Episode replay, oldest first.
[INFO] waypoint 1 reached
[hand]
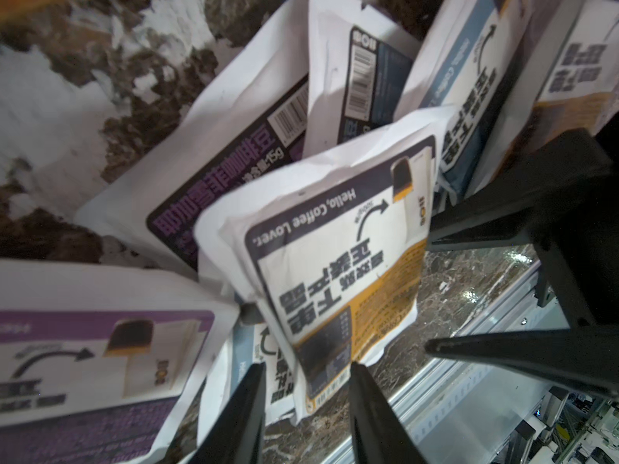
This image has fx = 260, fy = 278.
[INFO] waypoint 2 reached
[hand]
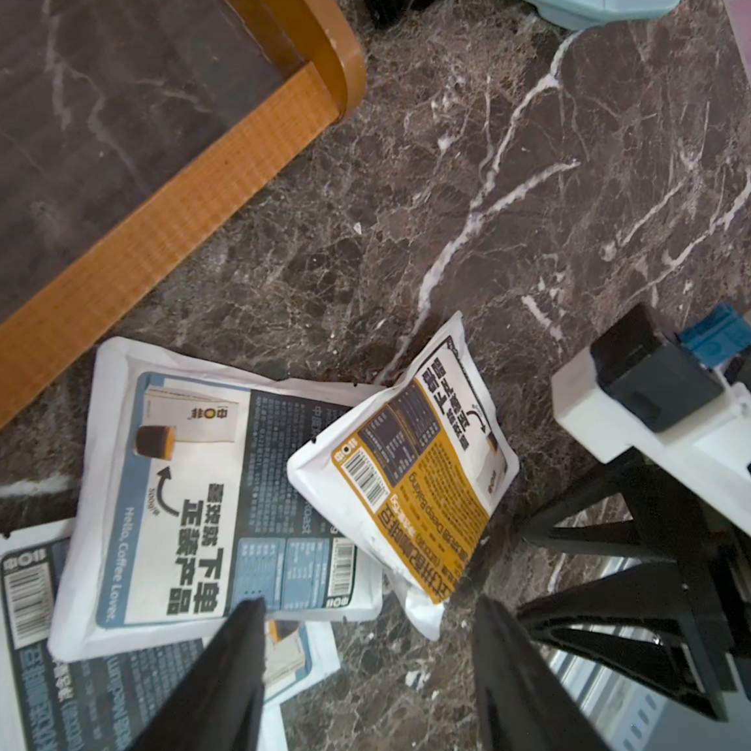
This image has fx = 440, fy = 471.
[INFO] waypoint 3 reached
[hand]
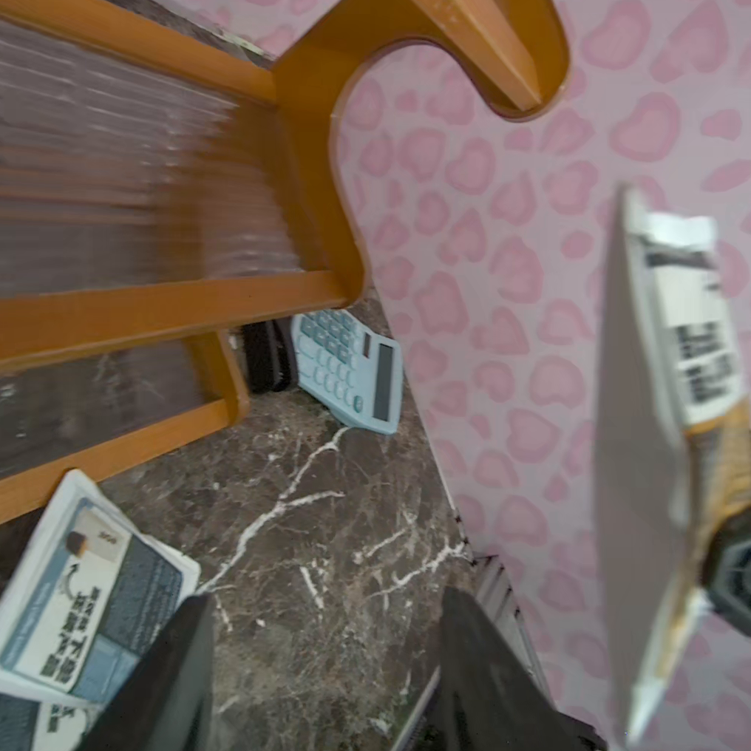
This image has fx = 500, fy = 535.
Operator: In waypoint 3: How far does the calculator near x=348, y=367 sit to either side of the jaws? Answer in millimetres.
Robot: 19 mm right
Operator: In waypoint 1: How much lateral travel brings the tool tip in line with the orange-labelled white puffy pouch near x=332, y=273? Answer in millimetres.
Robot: 8 mm right
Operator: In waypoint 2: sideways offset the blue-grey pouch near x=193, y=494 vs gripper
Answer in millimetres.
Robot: 62 mm left
